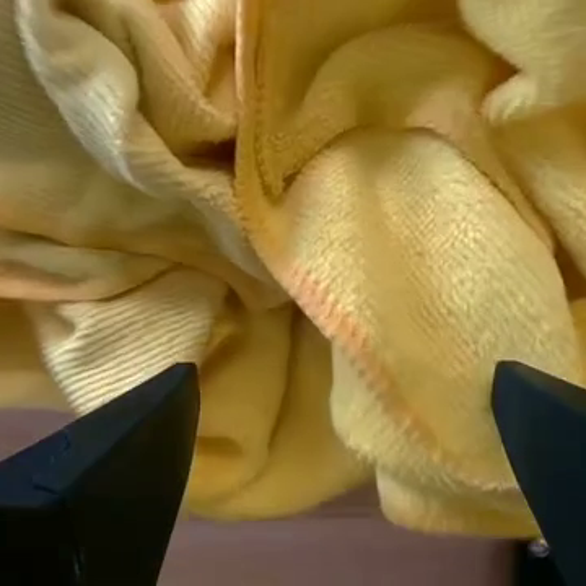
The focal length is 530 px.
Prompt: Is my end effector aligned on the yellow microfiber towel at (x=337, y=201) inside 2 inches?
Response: yes

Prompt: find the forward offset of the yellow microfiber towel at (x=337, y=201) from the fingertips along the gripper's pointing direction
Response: approximately 0.8 inches

